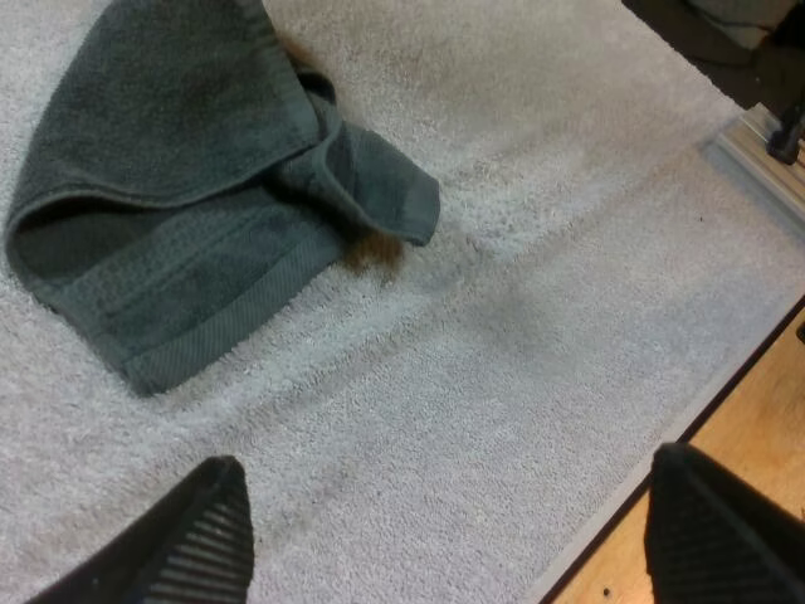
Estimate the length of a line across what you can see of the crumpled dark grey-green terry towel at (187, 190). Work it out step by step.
Actual size ≈ 15.8 cm
Edges: (68, 68), (292, 297)
Apparent size = √((292 − 68)² + (297 − 68)²) = 320 px
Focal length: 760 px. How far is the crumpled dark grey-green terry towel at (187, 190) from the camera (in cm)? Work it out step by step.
Distance from the camera = focal length × actual size / apparent size = 760 × 15.8 / 320 = 37.5 cm
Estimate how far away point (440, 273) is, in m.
0.43
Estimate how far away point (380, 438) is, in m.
0.36
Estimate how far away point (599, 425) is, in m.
0.41
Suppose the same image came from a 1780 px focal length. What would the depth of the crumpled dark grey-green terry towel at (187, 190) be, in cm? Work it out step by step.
Distance from the camera = focal length × actual size / apparent size = 1780 × 15.8 / 320 = 87.9 cm
